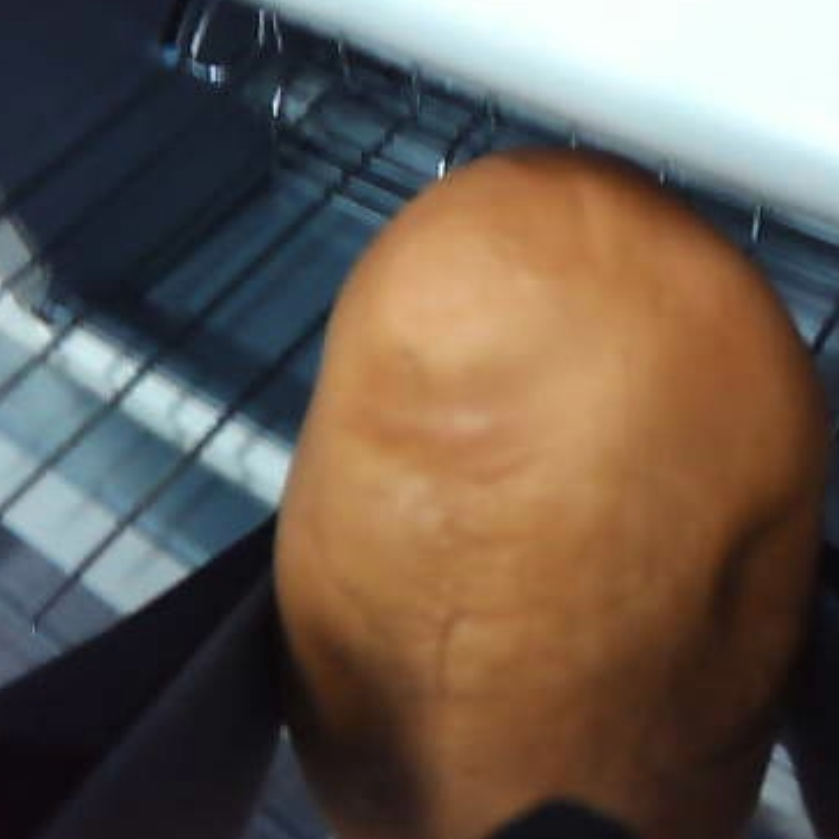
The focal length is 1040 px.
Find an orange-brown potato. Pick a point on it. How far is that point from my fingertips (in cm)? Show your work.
Where the fingertips would meet: at (546, 534), depth: about 13.4 cm
Orange-brown potato: at (545, 545), depth: about 8.0 cm
Ahead = object depth - fingertip depth = 8.0 - 13.4 = -5.4 cm
Right of the fingertips: about 0.0 cm
Down from the fingertips: about -0.9 cm
Distance = sqrt(ahead^2 + right^2 + down^2) = sqrt((-5.4)^2 + 0.0^2 + (-0.9)^2) = 5.5 cm
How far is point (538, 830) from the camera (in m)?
0.079
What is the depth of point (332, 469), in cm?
8.9
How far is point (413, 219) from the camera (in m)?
0.091
